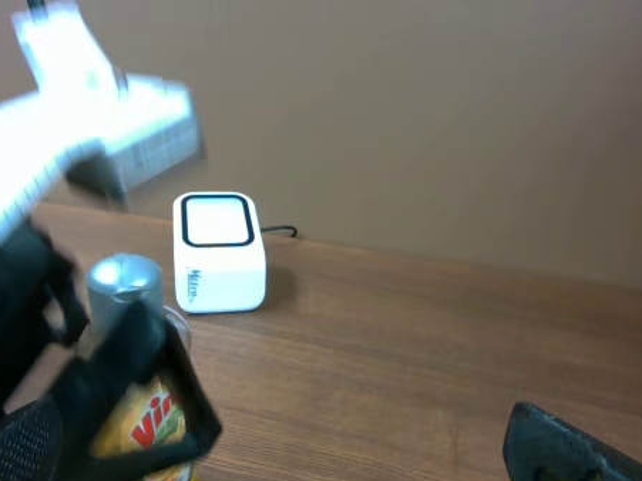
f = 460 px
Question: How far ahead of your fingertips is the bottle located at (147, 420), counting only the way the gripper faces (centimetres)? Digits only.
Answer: 8.2

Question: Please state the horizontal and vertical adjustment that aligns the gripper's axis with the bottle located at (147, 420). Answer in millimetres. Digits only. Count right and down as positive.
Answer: (-60, 80)

